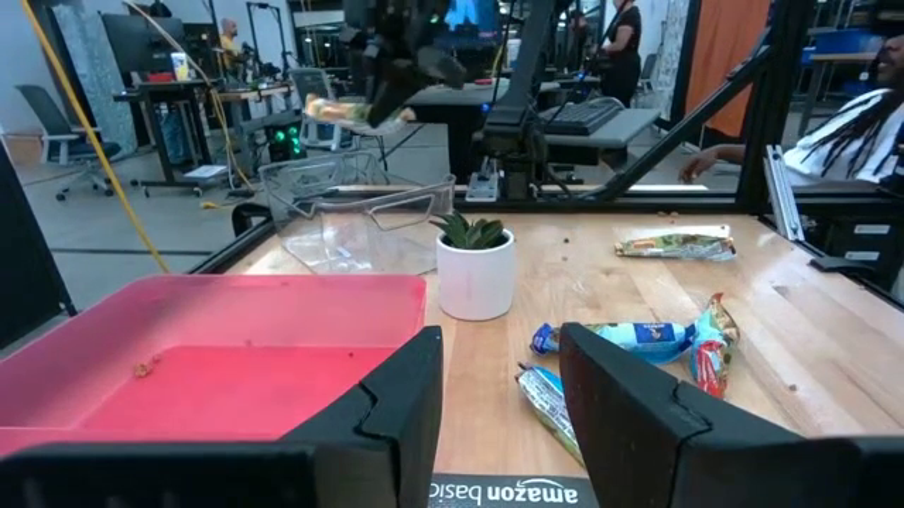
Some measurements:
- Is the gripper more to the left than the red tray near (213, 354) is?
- Nope.
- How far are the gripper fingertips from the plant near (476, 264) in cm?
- About 30.8 centimetres.
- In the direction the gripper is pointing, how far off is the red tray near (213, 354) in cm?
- About 25.3 centimetres.
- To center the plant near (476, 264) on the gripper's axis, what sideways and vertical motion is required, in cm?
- Right 0.8 centimetres / down 9.2 centimetres.
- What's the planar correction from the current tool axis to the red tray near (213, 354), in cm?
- Left 22.6 centimetres / down 16.2 centimetres.
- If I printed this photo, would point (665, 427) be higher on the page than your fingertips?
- Nope.
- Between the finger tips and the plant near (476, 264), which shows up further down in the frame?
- The finger tips.
